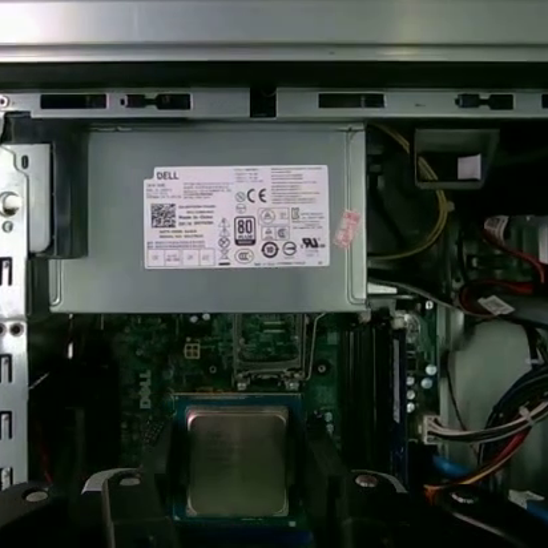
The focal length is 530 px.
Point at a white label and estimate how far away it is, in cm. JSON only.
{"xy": [208, 236], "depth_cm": 22.1}
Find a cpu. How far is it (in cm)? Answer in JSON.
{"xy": [237, 460], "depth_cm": 15.1}
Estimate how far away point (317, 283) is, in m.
0.221
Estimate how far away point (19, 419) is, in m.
0.205
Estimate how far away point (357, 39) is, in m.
0.384
